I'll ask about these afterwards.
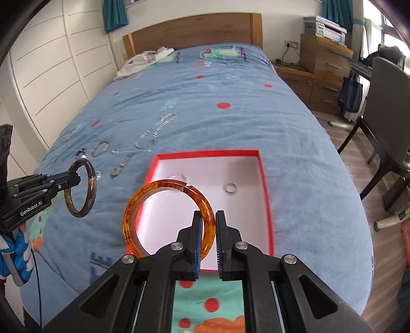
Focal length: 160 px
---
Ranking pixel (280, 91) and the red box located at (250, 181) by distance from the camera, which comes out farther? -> Pixel (280, 91).
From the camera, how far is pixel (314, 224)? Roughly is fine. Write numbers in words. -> Two hundred ten millimetres.
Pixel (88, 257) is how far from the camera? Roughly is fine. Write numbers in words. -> Two hundred sixteen millimetres.
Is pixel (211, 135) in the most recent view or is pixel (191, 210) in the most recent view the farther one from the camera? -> Pixel (211, 135) in the most recent view.
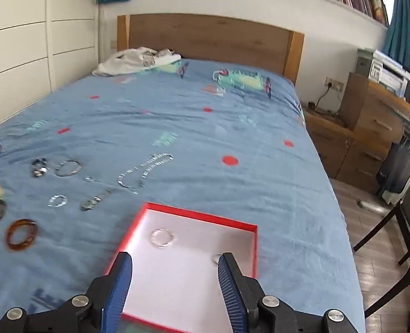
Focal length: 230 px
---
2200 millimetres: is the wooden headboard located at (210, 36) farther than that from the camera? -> No.
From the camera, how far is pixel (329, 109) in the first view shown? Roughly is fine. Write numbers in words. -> One thousand two hundred sixty-five millimetres.
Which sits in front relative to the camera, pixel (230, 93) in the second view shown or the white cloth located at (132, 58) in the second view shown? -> Pixel (230, 93) in the second view shown.
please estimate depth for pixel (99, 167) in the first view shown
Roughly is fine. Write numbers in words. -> Three hundred sixty-five millimetres.
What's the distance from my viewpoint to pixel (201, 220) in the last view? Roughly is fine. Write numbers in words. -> Three hundred ninety millimetres.
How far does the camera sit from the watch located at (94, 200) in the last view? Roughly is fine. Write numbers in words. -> Four hundred twenty millimetres.
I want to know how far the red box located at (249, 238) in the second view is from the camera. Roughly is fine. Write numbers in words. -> Three hundred seventy-eight millimetres.
